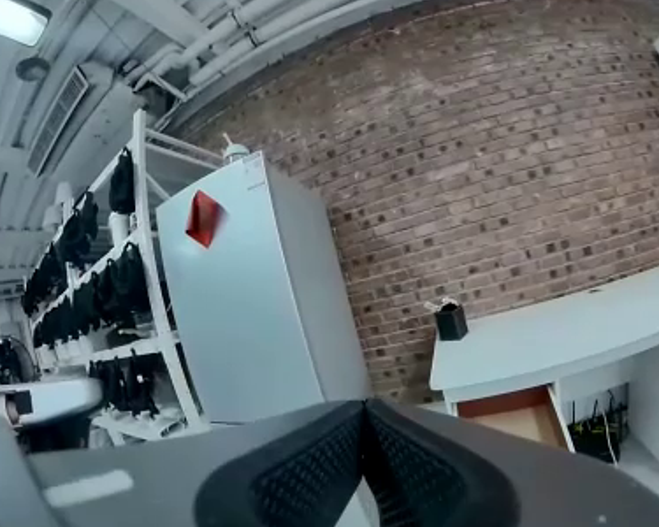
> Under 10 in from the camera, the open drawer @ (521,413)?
No.
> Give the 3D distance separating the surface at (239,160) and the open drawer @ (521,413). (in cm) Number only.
120.5
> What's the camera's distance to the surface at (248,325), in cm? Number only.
81.3
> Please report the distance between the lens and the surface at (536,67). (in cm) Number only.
92.1
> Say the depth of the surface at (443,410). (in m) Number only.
1.133
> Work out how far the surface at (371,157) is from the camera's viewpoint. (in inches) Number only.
50.6
